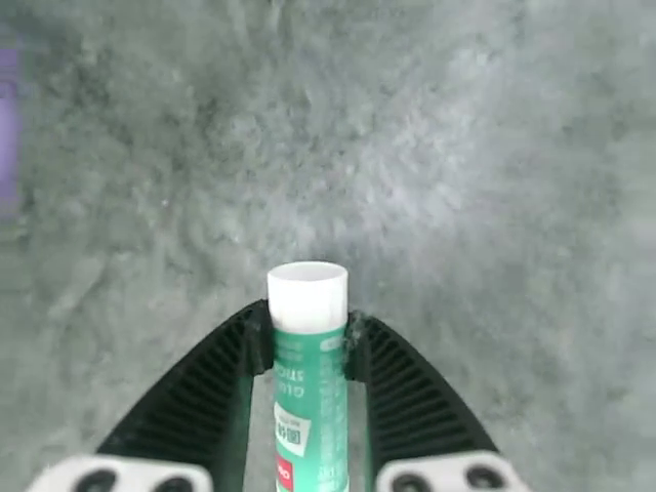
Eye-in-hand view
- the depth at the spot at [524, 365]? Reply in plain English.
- Around 14.9 cm.
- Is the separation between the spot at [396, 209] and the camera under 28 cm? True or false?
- true
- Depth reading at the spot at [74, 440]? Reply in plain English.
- 14.4 cm or so.
